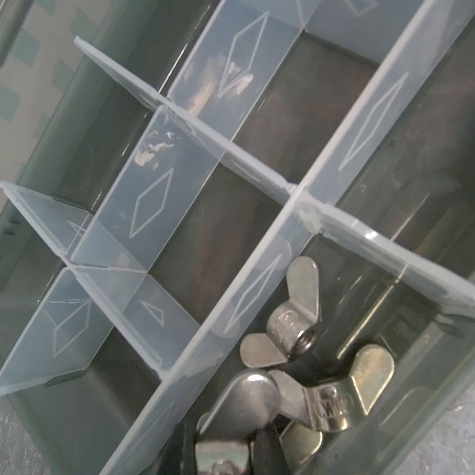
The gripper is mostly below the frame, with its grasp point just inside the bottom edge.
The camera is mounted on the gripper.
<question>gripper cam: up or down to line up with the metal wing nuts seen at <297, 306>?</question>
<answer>up</answer>
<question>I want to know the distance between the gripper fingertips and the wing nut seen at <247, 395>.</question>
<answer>around 2.1 centimetres</answer>
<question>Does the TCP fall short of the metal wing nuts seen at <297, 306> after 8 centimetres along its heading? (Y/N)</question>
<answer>N</answer>
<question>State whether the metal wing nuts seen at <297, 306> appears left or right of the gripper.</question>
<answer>right</answer>
